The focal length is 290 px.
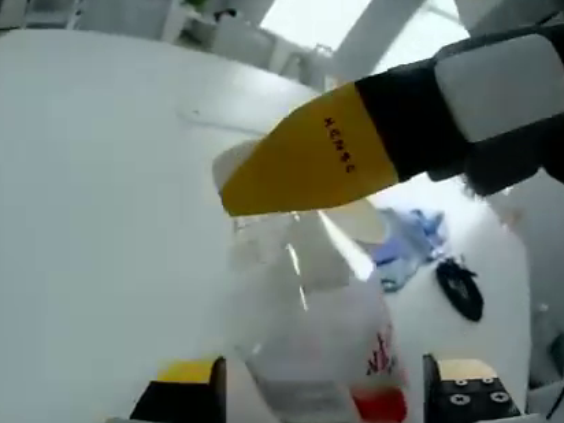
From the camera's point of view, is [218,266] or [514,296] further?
[514,296]

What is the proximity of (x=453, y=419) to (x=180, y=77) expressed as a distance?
636mm

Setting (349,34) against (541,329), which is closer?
(541,329)

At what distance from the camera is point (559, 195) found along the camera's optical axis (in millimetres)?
1443

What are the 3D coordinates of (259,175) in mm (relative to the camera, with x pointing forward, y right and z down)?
(73, -6, -9)

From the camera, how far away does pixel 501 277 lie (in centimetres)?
55.0

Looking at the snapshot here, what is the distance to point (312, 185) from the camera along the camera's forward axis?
0.223 ft

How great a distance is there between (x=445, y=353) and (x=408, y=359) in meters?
0.067

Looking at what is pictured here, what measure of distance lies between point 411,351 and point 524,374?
0.276m

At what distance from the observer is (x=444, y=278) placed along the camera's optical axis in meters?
0.363

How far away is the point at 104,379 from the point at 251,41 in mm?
1713

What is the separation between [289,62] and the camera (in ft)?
9.840

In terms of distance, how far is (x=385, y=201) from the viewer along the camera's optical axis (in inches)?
19.61

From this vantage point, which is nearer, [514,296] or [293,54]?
[514,296]

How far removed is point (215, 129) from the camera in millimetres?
402

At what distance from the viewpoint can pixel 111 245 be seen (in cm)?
17.8

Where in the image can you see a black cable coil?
(462, 290)

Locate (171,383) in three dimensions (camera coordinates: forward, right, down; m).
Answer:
(0.082, -0.040, 0.058)
